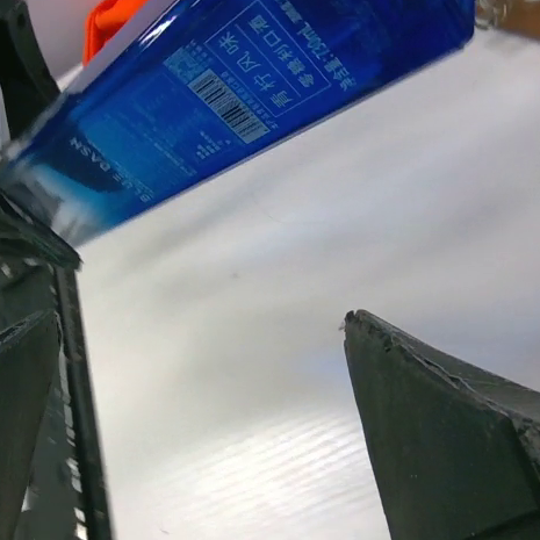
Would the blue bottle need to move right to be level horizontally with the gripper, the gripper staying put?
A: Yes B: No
B
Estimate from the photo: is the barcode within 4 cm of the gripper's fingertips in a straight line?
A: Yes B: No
B
